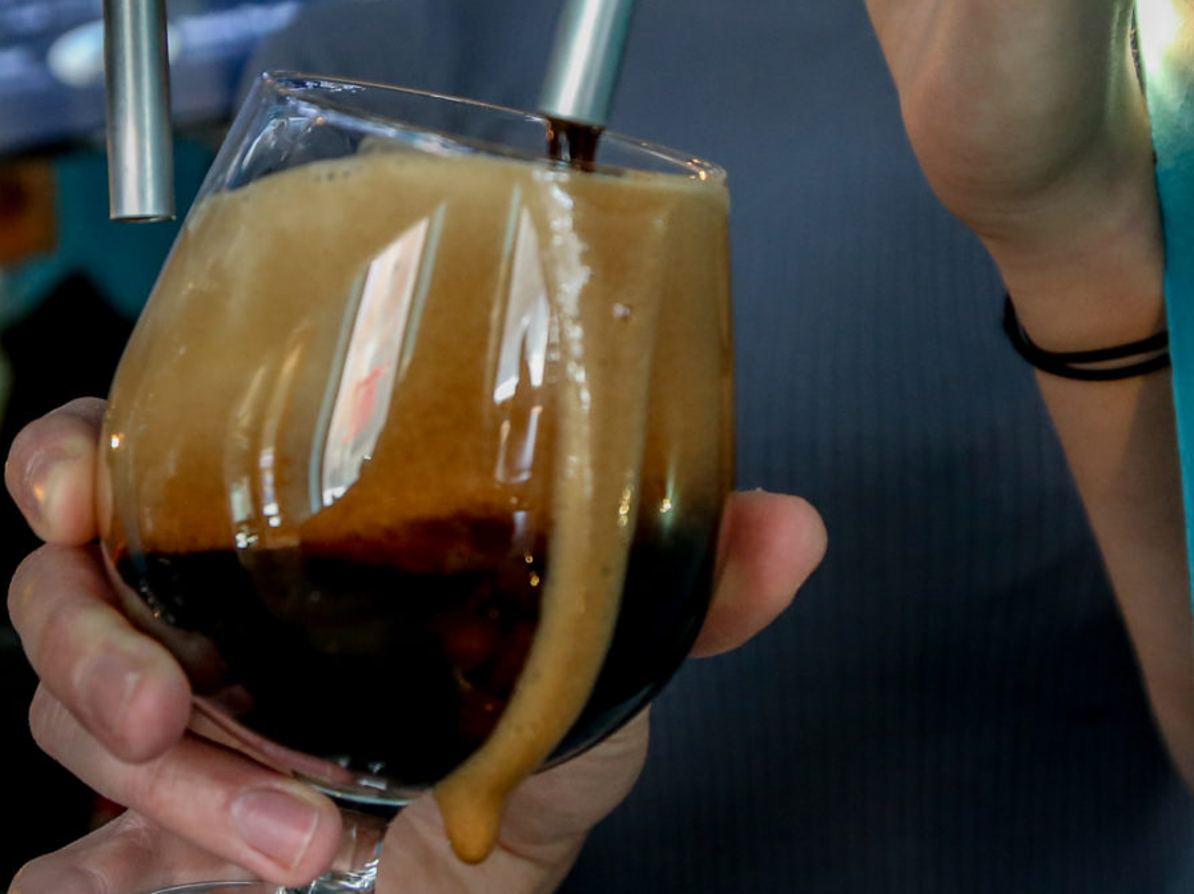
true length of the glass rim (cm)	7.0
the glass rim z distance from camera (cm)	27.5
